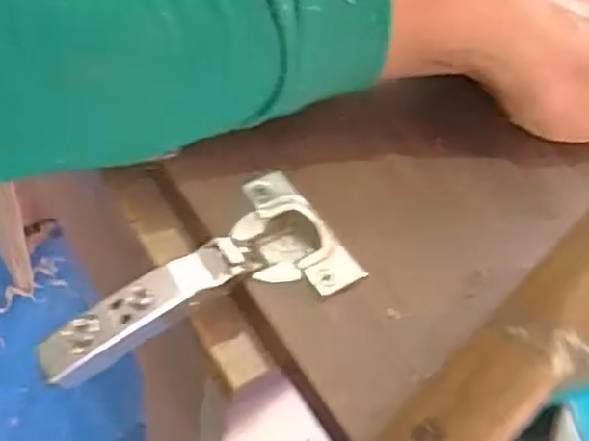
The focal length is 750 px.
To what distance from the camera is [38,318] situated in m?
0.954

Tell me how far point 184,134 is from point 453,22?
11.7cm

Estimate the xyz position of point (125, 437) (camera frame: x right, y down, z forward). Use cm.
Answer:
(-20.3, 26.1, 90.0)

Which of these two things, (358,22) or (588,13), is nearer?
(358,22)

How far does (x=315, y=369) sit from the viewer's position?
273mm

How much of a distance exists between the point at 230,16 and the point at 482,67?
0.354 feet

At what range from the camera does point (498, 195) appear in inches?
13.07

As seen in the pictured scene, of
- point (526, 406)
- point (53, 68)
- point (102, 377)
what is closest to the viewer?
point (526, 406)

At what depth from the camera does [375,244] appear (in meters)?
0.306

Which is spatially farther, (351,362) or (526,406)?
(351,362)

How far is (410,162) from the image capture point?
13.12 inches

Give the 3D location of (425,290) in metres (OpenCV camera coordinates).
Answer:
(0.051, 0.027, 0.296)

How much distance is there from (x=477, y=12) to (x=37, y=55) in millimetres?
171

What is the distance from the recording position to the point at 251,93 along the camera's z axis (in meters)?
0.297

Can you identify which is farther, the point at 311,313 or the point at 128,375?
the point at 128,375

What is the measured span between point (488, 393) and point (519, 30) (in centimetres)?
15.4

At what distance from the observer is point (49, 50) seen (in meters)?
0.268

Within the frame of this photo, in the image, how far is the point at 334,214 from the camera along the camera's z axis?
0.314 metres

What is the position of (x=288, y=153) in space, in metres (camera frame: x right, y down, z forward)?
(-0.003, -0.029, 0.327)

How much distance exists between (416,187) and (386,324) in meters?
0.070

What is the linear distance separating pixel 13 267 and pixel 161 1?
2.581ft

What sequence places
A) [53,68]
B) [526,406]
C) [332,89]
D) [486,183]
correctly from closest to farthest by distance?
[526,406] → [53,68] → [332,89] → [486,183]

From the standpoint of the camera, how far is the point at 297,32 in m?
0.287
